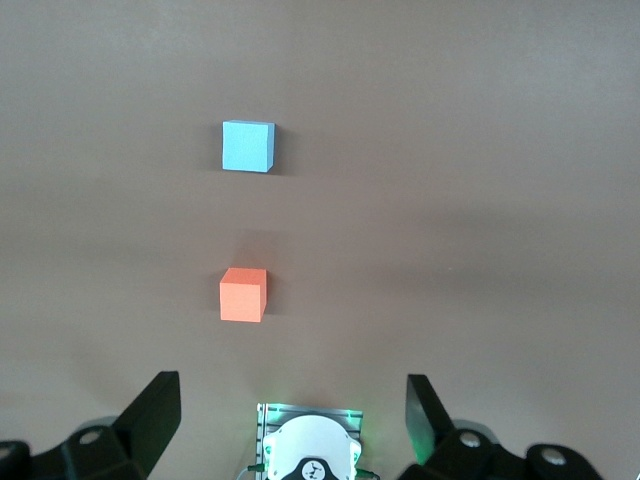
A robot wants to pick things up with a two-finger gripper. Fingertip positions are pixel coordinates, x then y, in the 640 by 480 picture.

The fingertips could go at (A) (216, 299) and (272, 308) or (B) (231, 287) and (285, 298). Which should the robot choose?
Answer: A

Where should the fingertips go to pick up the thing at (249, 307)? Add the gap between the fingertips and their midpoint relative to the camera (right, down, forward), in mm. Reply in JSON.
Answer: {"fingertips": [[218, 291], [269, 294]], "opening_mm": 80, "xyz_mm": [-122, 81, 607]}

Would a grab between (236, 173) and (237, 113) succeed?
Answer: Yes

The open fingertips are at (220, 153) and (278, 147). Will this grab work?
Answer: Yes

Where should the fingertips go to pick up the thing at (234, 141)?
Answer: [[220, 143], [277, 146]]

